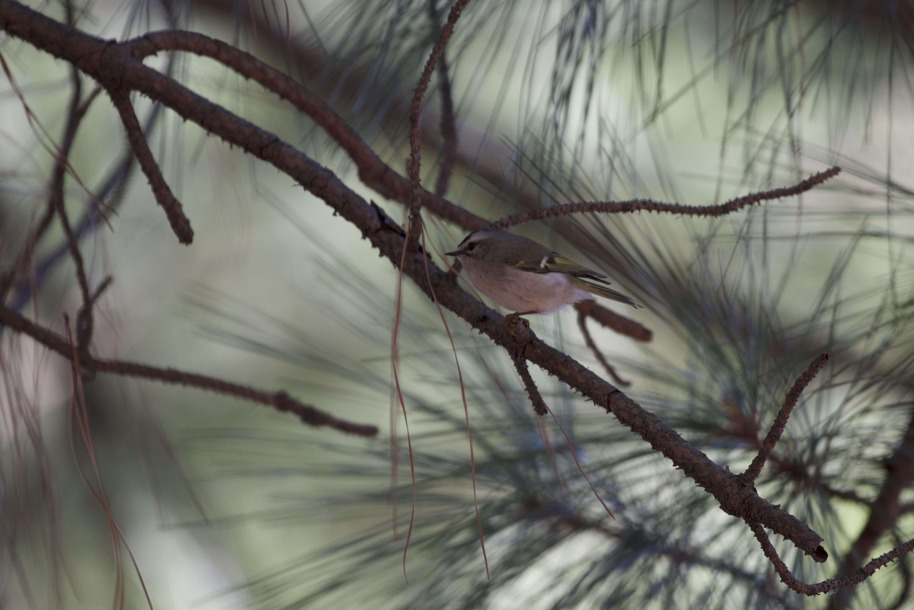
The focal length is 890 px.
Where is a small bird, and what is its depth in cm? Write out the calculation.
Pixel: (528, 273)
Edge pixels: (446, 253), (642, 306)
Apparent size = sqrt((642 - 446)**2 + (306 - 253)**2) = 203 px
Actual size ~ 9.0 cm
Depth = focal length * actual size / apparent size = 890 * 9.0 / 203 = 39.5 cm
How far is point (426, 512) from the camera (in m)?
0.424
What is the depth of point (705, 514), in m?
0.377
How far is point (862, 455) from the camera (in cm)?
35.4
